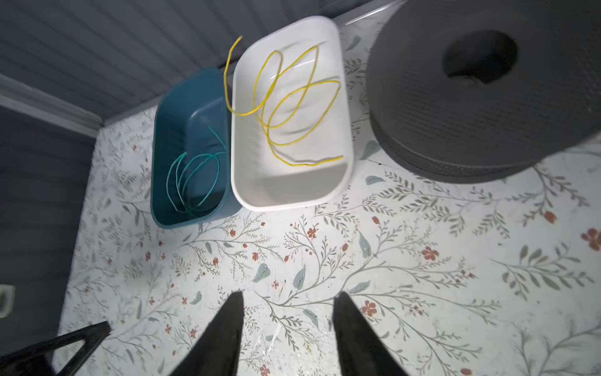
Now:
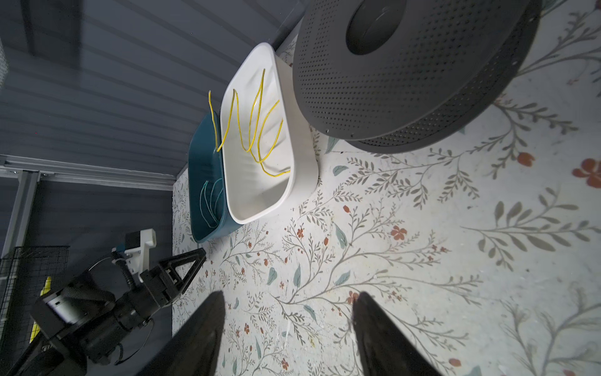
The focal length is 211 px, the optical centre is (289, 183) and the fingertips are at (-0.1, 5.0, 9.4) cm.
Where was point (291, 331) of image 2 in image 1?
[281, 335]
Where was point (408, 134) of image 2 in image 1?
[465, 170]
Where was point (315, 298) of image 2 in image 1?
[321, 303]
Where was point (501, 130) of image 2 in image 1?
[536, 190]
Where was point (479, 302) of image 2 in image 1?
[495, 323]
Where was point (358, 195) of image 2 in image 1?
[391, 210]
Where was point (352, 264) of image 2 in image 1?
[373, 275]
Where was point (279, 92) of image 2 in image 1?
[339, 76]
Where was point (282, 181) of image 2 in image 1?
[299, 173]
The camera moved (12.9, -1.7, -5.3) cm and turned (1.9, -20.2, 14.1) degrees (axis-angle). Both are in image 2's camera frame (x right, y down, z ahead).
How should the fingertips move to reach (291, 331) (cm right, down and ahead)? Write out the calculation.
Match in image 1: (281, 335)
Lens distortion: small
With the camera's turn undone = (281, 335) rotated by (-1.9, 20.2, -14.1) degrees = (402, 347)
Disparity in x = 402 - 291 = 111 px
Pixels from centre = 402 - 289 = 113 px
Depth = (focal length * move right - pixels from centre * move ahead) / disparity = (211 * 12.9 - 113 * (-5.3)) / 111 = (2721.9 - (-598.9)) / 111 = 3320.8 / 111 = 29.9 cm
Right of the camera ≈ 0.3 cm
Down from the camera ≈ 19.6 cm
From the fingertips = (right, down, depth) - fingertips = (0.3, 19.6, 29.9) - (-0.1, 5.0, 9.4) = (0.4, 14.6, 20.5) cm
Would the fingertips close on that exact spot? no
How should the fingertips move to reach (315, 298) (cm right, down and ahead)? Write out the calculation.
Match in image 1: (321, 303)
Lens distortion: small
With the camera's turn undone = (321, 303) rotated by (-1.9, 20.2, -14.1) degrees = (443, 309)
Disparity in x = 443 - 315 = 128 px
Pixels from centre = 443 - 289 = 154 px
Depth = (focal length * move right - pixels from centre * move ahead) / disparity = (211 * 12.9 - 154 * (-5.3)) / 128 = (2721.9 - (-816.2)) / 128 = 3538.1 / 128 = 27.6 cm
Right of the camera ≈ 3.5 cm
Down from the camera ≈ 14.1 cm
From the fingertips = (right, down, depth) - fingertips = (3.5, 14.1, 27.6) - (-0.1, 5.0, 9.4) = (3.6, 9.1, 18.2) cm
Would the fingertips close on that exact spot? no
